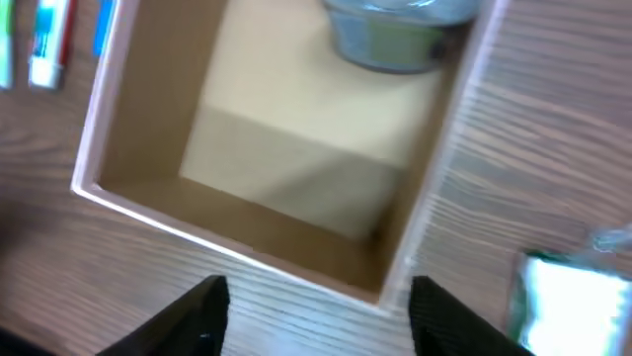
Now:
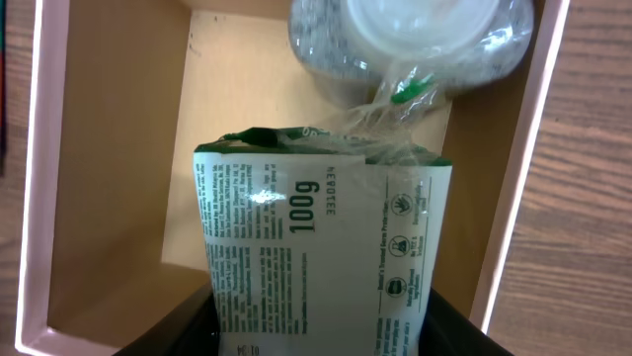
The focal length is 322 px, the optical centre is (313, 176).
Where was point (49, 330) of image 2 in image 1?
[99, 187]
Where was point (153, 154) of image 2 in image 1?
[189, 81]
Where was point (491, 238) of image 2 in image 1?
[435, 141]
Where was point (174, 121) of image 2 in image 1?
[209, 58]
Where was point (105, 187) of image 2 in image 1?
[151, 91]
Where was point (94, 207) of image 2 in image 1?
[141, 103]
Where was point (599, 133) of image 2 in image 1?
[558, 110]
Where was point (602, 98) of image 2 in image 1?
[563, 81]
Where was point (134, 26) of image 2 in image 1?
out of view
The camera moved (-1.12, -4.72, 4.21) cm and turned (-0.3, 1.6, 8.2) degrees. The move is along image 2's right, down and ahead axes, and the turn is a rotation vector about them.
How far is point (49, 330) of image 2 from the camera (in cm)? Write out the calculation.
In image 1: (99, 187)
Lens distortion: small
Without the rotation = (99, 187) rotated by (0.3, -1.6, -8.2) degrees = (90, 217)
Disparity in y = 217 − 330 = -113 px
Pixels from centre = 217 − 176 = 41 px
Depth = (focal length × move down − pixels from centre × move ahead) ÷ disparity = (322 × (-4.72) − 41 × 4.21) ÷ (-113) = (-1519.84 − 172.61) ÷ (-113) = -1692.45 ÷ (-113) = 15.0 cm
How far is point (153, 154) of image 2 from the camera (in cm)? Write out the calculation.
In image 1: (189, 81)
Lens distortion: small
Without the rotation = (189, 81) rotated by (0.3, -1.6, -8.2) degrees = (166, 98)
Disparity in y = 98 − 154 = -56 px
Pixels from centre = 98 − 176 = -78 px
Depth = (focal length × move down − pixels from centre × move ahead) ÷ disparity = (322 × (-4.72) − (-78) × 4.21) ÷ (-56) = (-1519.84 − (-328.38)) ÷ (-56) = -1191.46 ÷ (-56) = 21.3 cm
